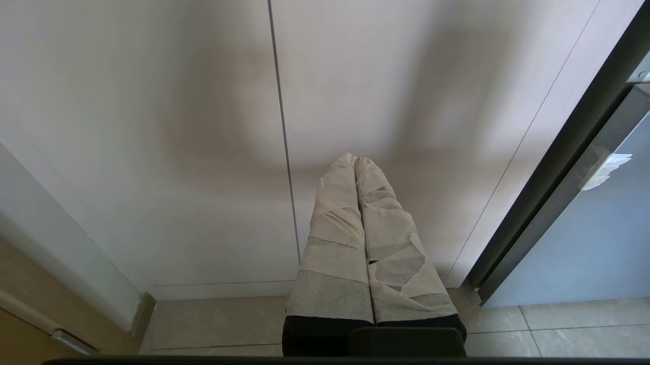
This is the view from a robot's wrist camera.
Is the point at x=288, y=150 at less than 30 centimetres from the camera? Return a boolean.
false
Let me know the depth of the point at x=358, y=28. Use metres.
I'd say 0.443 metres.
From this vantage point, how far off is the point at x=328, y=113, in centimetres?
Looks like 54.0 centimetres.
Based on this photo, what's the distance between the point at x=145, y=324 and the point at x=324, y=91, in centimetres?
roughly 87.0 centimetres
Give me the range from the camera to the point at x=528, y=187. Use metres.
The depth is 0.744 metres.
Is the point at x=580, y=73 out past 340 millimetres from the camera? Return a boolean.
true
